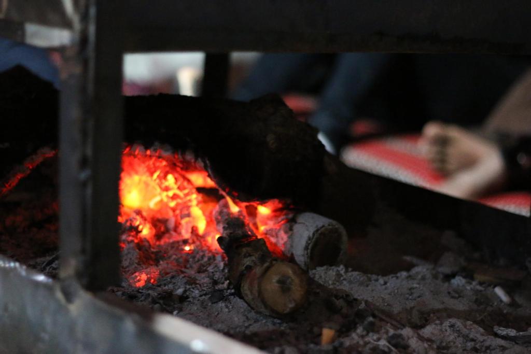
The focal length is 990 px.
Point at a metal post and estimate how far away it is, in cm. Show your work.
Pixel: (215, 74)
Edges: (213, 96), (218, 53)
Apparent size = √((218 − 213)² + (96 − 53)²) = 43 px
Real size ≈ 9.3 cm
Depth = focal length × real size ÷ apparent size = 990 × 9.3 ÷ 43 = 214.1 cm
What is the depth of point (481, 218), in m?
1.488
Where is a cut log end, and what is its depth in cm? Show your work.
Pixel: (317, 241)
Edges: (292, 233), (346, 251)
Apparent size = √((346 − 292)² + (251 − 233)²) = 57 px
Real size ≈ 7.4 cm
Depth = focal length × real size ÷ apparent size = 990 × 7.4 ÷ 57 = 128.5 cm
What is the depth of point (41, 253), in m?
1.289
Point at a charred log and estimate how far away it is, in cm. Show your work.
Pixel: (236, 142)
Edges: (125, 105), (322, 171)
Apparent size = √((322 − 125)² + (171 − 105)²) = 208 px
Real size ≈ 26.7 cm
Depth = focal length × real size ÷ apparent size = 990 × 26.7 ÷ 208 = 127.1 cm
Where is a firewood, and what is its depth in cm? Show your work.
Pixel: (261, 272)
Edges: (224, 226), (295, 310)
Apparent size = √((295 − 224)² + (310 − 226)²) = 110 px
Real size ≈ 12.7 cm
Depth = focal length × real size ÷ apparent size = 990 × 12.7 ÷ 110 = 114.3 cm
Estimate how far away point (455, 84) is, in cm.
285.5
